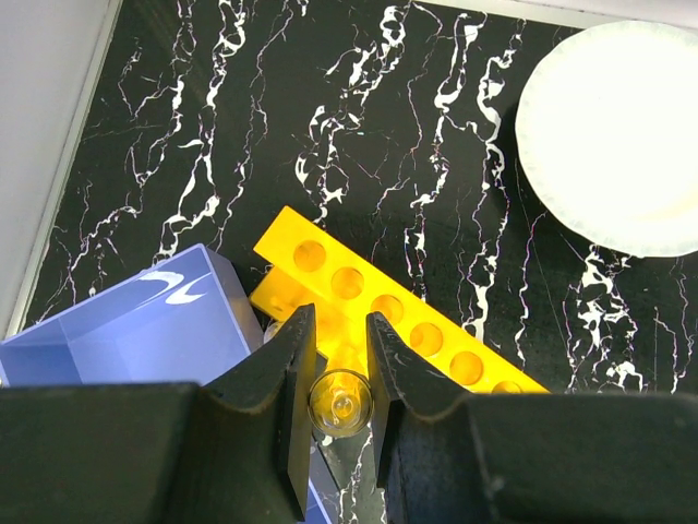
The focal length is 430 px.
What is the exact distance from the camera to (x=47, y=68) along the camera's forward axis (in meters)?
0.378

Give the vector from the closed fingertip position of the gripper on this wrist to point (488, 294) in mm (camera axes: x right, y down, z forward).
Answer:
(123, 5, 224)

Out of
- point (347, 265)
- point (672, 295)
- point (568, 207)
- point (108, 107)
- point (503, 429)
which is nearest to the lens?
point (503, 429)

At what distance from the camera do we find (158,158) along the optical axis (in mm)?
398

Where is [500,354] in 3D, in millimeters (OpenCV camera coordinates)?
(129, 76, 365)

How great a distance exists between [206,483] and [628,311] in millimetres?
417

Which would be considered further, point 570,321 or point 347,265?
point 570,321

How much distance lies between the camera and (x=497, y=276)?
0.375 m

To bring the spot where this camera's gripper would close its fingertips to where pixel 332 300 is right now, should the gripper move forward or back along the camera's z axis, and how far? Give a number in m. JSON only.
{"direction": "forward", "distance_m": 0.135}

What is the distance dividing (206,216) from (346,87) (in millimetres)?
179

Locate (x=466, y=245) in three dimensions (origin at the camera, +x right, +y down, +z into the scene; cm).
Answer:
(10.3, -1.9, 38.0)

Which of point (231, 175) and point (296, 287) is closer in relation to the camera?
point (296, 287)

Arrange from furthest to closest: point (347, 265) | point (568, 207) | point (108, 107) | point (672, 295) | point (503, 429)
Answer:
point (108, 107), point (672, 295), point (568, 207), point (347, 265), point (503, 429)

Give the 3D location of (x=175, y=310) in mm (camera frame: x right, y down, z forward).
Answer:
(-154, 39, 372)

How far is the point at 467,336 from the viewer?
27.8 cm

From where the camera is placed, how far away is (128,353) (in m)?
0.367

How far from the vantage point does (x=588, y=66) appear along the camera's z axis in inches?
14.75

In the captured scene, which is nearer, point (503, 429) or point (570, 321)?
point (503, 429)

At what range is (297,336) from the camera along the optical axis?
0.113 m

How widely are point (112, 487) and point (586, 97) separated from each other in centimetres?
45.1

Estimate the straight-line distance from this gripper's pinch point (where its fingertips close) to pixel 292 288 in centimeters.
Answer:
21.6

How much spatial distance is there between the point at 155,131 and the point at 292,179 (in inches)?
5.57

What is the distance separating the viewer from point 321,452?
35.5 centimetres

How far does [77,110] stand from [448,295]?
39.2 cm

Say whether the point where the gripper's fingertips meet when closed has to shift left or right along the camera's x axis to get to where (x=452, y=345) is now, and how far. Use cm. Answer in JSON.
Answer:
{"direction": "right", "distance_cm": 6.8}

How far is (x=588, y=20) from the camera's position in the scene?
1.353 feet

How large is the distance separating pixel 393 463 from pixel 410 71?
15.92 inches
